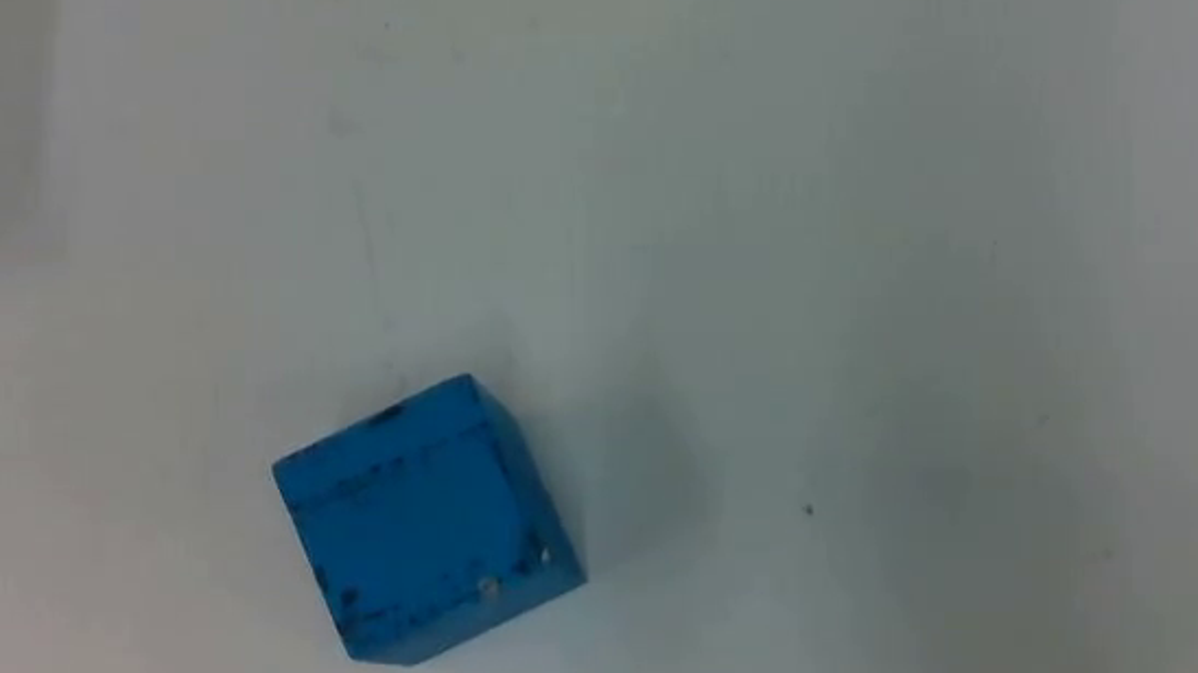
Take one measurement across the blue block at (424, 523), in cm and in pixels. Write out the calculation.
Real size ≈ 6.1 cm
Endpoints: (373, 416), (478, 635)
Size in the image = √((478 − 373)² + (635 − 416)²) = 243 px
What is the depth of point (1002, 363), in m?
0.347
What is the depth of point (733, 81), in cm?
37.0
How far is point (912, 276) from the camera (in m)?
0.354
